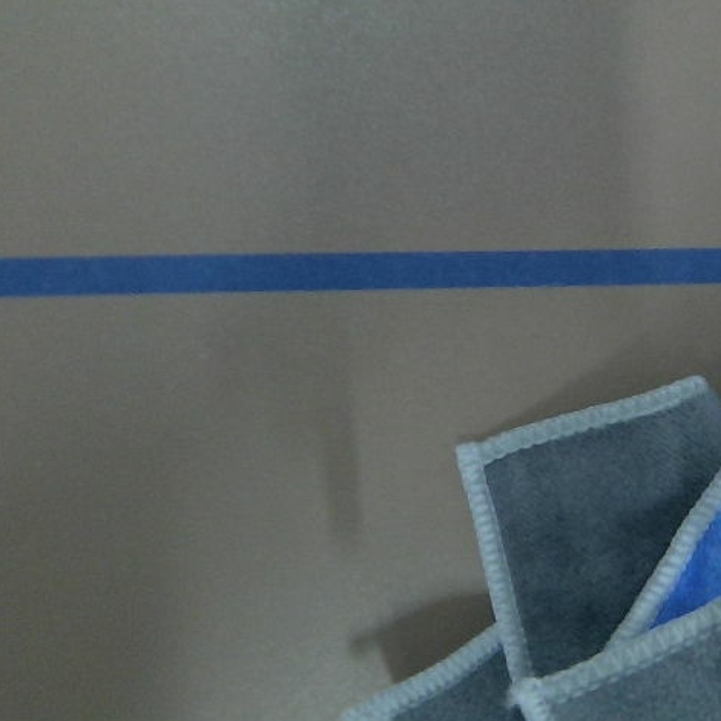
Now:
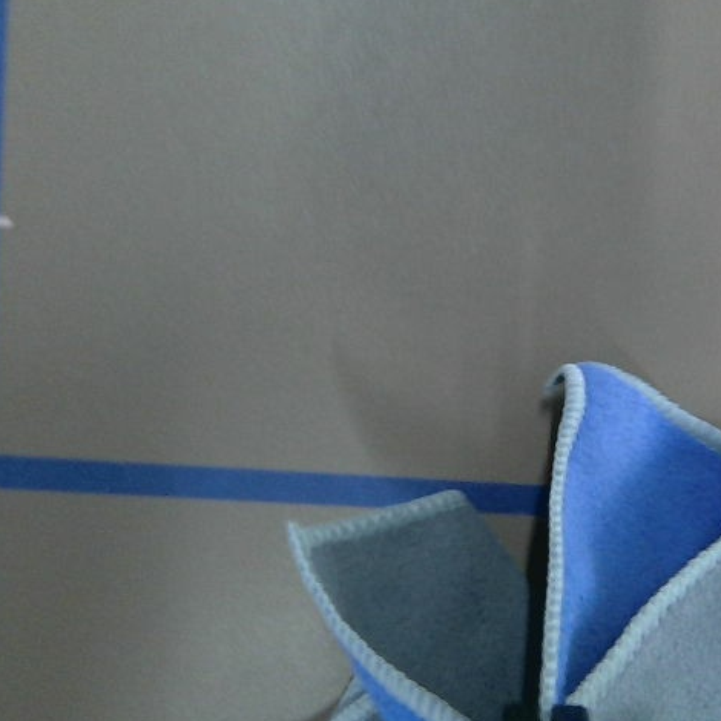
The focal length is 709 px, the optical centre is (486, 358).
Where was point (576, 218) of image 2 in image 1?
out of view
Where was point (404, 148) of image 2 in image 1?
out of view
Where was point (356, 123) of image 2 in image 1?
out of view
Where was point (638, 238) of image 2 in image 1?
out of view
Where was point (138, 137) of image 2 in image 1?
out of view
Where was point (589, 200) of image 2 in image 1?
out of view
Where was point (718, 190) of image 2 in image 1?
out of view
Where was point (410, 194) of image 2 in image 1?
out of view
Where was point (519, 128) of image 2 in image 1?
out of view
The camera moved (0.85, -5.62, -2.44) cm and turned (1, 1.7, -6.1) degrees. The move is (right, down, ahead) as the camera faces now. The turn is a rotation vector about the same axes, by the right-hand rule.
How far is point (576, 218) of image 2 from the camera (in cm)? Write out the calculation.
In image 1: out of view, so can't triangulate
Depth by eye ≈ 22.2 cm
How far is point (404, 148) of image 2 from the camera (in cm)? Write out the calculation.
In image 1: out of view, so can't triangulate
Depth by eye ≈ 21.3 cm
